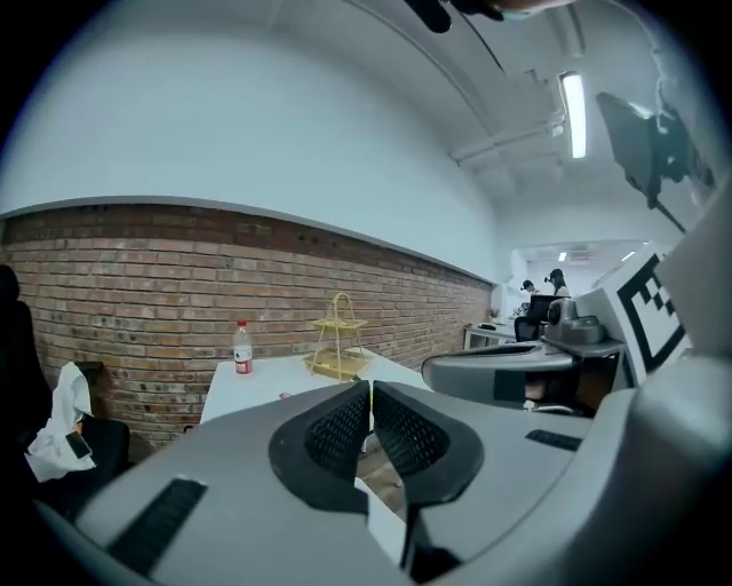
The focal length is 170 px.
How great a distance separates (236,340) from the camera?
0.507 meters

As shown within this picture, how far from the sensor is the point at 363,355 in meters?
0.802

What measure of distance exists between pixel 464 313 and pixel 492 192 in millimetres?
2228

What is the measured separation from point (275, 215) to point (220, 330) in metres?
0.569

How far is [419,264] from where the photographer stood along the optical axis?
138.7 centimetres

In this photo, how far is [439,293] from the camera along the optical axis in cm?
159.0

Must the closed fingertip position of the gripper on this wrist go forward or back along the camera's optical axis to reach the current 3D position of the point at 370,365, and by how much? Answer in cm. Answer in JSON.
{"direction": "forward", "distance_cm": 68.0}

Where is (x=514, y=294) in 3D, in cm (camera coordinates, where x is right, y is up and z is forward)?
(306.0, 3.3, 300.5)

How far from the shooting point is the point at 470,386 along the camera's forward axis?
0.300 feet

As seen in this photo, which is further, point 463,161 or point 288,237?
point 463,161

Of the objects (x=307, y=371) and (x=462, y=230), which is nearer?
(x=307, y=371)

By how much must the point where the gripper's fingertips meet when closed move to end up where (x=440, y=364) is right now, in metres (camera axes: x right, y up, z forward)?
(0.041, 0.007, -0.002)

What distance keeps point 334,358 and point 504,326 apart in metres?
2.194

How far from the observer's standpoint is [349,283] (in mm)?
1013

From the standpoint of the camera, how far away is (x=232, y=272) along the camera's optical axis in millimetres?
657

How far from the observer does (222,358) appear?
627mm

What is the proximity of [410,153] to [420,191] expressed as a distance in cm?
33.1

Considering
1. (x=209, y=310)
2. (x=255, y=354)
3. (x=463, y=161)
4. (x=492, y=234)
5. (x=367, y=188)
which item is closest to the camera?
(x=209, y=310)

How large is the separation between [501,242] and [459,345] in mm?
1943

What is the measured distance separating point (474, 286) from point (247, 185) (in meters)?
2.497

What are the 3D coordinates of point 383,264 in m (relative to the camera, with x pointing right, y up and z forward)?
(0.106, 0.213, 1.162)

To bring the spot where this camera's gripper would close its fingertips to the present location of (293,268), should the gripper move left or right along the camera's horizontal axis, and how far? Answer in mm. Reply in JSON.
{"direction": "left", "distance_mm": 382}

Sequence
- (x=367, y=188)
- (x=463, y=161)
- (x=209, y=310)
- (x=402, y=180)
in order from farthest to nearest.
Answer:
(x=463, y=161) → (x=402, y=180) → (x=367, y=188) → (x=209, y=310)

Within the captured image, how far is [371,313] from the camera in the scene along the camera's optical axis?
1.116 meters

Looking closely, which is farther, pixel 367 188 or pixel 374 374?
pixel 367 188

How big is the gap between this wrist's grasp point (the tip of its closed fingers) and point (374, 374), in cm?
65.2

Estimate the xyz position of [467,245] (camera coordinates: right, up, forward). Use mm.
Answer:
(1066, 548, 1679)
